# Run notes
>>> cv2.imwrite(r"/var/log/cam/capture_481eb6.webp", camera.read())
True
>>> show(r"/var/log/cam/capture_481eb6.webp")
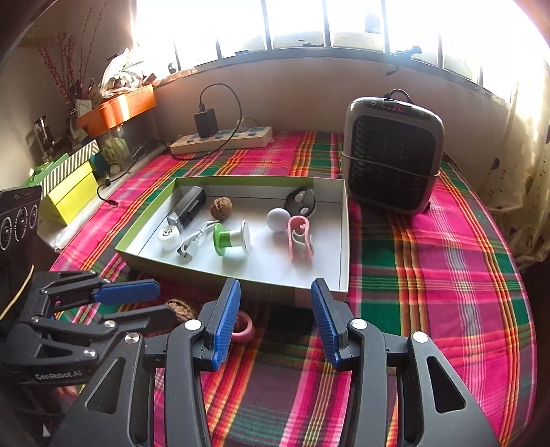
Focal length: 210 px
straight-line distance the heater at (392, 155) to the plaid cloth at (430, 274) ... 5.1in.
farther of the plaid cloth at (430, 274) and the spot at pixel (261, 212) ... The spot at pixel (261, 212).
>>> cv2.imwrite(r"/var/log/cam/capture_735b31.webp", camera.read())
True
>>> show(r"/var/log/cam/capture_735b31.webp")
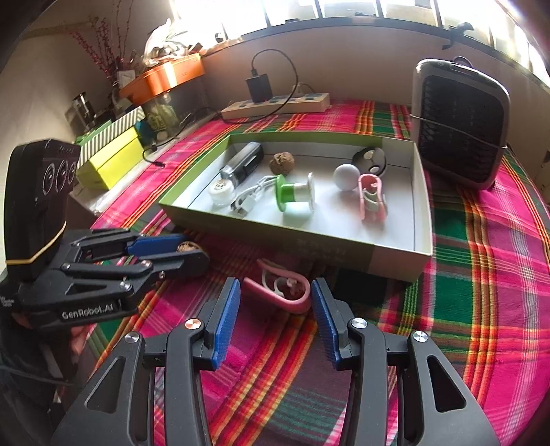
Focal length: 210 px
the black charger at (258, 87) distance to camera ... 15.5in.
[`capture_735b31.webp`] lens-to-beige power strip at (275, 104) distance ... 15.4in.
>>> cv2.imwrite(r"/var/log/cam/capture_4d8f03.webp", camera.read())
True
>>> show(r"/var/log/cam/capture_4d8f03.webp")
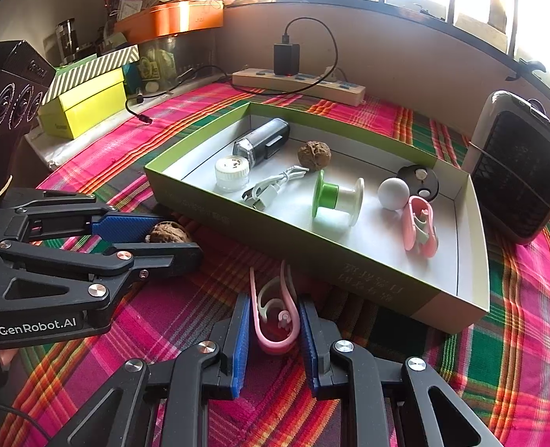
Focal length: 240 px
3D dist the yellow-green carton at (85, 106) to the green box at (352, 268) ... 19.6in.
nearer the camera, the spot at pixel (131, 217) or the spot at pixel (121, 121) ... The spot at pixel (131, 217).
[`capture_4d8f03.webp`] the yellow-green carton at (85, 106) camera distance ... 12.0in.
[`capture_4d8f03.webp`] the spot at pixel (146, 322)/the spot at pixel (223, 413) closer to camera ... The spot at pixel (223, 413).
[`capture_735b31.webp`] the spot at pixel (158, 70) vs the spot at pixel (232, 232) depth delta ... 7.3in.
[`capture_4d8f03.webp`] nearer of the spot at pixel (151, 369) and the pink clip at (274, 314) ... The spot at pixel (151, 369).
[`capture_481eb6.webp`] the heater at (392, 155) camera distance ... 7.4in.
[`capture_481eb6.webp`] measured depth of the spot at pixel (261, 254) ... 8.3in.
